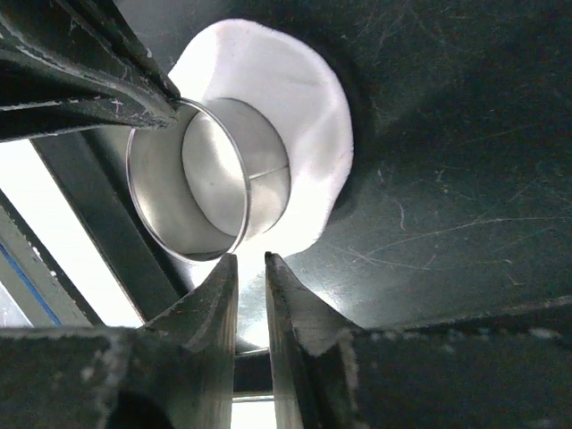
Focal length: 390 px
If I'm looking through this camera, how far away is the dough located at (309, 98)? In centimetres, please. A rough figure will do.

Around 15 centimetres.

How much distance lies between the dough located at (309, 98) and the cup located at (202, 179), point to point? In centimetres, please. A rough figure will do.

Somewhere around 7 centimetres.

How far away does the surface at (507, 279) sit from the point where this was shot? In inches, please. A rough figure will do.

Maybe 6 inches.

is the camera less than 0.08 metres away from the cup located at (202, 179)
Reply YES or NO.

NO

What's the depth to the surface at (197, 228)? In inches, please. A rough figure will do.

That's 7 inches.

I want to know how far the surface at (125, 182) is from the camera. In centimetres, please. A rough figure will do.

23 centimetres, roughly.

